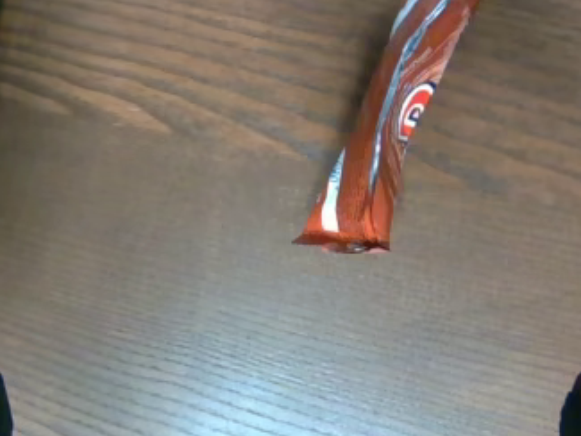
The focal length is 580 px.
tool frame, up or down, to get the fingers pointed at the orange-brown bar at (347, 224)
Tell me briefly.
Move down.
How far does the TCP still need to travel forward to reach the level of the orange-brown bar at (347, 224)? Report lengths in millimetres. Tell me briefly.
165 mm from the fingertips.
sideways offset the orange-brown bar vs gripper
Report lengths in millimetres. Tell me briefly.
Roughly 30 mm to the right.
